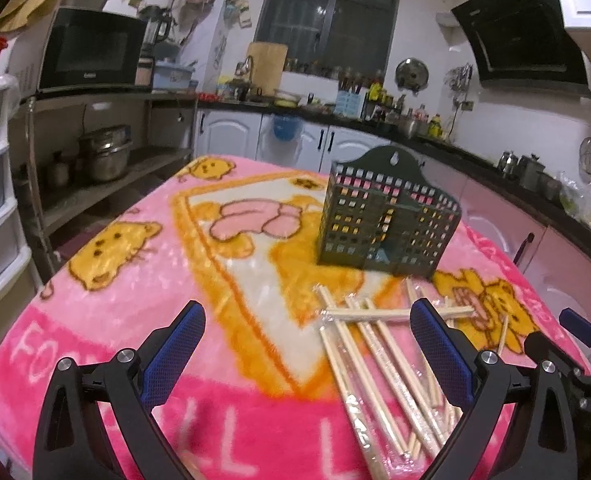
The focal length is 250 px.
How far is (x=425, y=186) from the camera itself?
33.2 centimetres

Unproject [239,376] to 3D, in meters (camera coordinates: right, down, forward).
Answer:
(-0.043, 0.103, 0.167)

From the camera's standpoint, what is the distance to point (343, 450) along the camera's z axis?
0.12 metres

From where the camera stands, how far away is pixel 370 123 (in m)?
1.70

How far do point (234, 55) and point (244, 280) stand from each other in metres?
2.10

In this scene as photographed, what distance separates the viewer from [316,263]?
31.6 cm

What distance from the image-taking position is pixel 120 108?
40.74 inches

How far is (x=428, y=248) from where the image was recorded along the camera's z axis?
0.30 metres

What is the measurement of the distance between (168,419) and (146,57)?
119.6 cm

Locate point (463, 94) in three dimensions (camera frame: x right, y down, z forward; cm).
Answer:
(125.7, -109.5, 133.1)

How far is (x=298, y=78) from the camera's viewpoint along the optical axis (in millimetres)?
1707

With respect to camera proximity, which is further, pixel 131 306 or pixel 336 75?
pixel 336 75

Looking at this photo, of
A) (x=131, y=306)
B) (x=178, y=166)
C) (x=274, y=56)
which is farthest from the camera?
(x=274, y=56)

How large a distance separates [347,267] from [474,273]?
9.70 inches

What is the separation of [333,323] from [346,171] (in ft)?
0.67

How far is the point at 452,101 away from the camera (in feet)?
4.84

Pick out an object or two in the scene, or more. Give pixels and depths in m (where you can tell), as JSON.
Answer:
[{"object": "dark green slotted utensil basket", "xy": [388, 226], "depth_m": 0.302}, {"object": "microwave", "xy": [88, 55]}, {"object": "pink blanket-covered table", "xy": [141, 303], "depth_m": 0.203}]
